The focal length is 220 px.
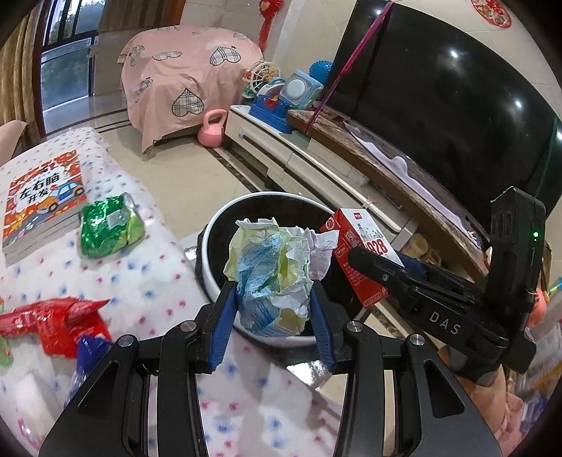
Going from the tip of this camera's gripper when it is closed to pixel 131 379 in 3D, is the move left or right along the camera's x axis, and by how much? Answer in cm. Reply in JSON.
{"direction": "left", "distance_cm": 4.3}

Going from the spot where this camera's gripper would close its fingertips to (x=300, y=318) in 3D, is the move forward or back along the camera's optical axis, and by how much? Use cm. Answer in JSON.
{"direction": "back", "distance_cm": 3.1}

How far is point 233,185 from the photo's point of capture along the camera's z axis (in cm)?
114.9

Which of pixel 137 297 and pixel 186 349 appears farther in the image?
pixel 137 297

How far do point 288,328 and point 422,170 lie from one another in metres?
0.95

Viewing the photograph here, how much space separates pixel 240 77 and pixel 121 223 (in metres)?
1.33

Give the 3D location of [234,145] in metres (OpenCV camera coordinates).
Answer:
(-0.233, -0.560, 1.342)

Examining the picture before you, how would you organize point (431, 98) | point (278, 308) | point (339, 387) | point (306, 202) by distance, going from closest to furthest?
point (278, 308) < point (306, 202) < point (339, 387) < point (431, 98)

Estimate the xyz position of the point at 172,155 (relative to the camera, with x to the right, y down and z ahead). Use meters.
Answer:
(-0.614, -0.471, 1.212)

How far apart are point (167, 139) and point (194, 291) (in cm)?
148.9

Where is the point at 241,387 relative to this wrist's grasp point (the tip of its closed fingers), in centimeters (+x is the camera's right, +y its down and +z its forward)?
(-2.5, 10.4, 2.3)

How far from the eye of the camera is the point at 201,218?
37.09 inches

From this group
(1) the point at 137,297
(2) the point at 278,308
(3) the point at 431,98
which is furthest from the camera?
(3) the point at 431,98

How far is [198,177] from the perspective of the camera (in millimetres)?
1128

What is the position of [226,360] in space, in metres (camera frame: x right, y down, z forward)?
(-0.039, 0.116, 0.167)

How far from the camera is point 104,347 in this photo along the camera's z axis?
120 mm

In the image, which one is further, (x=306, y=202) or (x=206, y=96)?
(x=206, y=96)

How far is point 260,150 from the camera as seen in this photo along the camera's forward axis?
3.674ft

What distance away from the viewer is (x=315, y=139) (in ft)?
2.86

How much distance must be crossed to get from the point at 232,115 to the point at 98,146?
1.04 m

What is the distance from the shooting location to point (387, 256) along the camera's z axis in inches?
6.60

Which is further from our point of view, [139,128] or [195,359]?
[139,128]

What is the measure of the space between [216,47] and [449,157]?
57.76 inches

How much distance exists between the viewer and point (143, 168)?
1068 mm

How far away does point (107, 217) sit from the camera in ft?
0.66

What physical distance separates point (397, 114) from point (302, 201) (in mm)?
828

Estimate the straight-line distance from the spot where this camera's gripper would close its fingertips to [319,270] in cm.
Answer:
3.5
